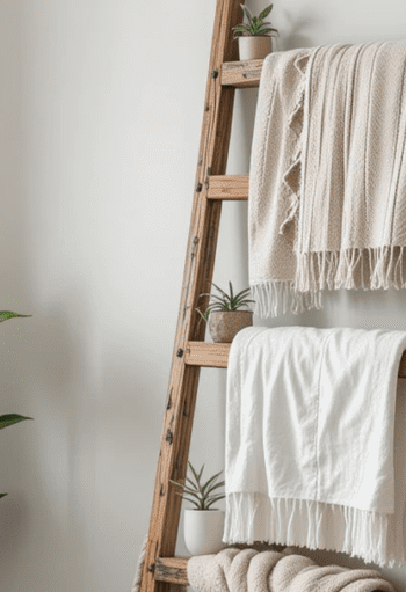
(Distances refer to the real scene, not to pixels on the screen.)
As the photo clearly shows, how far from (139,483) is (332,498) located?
75 cm

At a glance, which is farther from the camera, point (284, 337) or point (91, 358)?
point (91, 358)

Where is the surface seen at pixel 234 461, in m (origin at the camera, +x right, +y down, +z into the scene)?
(0.07, 0.36, 2.89)

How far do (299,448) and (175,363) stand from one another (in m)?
0.42

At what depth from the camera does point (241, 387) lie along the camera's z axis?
9.49ft

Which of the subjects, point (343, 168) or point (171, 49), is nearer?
point (343, 168)

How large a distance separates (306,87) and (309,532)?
0.94 meters

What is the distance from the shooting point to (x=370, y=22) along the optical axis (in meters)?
2.98

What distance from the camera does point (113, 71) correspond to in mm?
3473

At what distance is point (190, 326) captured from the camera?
10.1 ft

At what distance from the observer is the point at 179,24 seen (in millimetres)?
3338

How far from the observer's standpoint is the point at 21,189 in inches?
145

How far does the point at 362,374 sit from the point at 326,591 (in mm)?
445

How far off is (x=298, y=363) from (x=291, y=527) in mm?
349

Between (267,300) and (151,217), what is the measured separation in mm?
504

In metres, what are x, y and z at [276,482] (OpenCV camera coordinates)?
(0.16, 0.39, 2.82)

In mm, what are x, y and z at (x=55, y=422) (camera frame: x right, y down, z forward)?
(-392, 335, 3558)

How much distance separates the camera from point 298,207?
9.44 ft

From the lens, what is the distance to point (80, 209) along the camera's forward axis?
3536 mm

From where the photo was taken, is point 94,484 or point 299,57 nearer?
point 299,57

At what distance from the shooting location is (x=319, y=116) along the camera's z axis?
2.84 m
